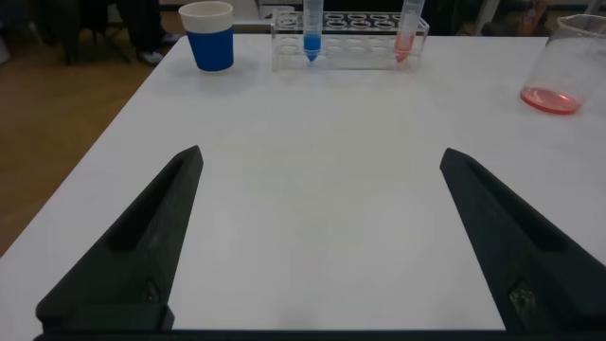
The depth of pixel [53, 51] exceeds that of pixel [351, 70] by 178.5 centimetres.
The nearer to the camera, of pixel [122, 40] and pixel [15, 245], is pixel [15, 245].
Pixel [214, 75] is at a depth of 48.4 centimetres.
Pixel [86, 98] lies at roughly 179.8 centimetres from the camera.
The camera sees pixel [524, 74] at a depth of 49.8 centimetres.
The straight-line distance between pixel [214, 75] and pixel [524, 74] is 50.5 centimetres.
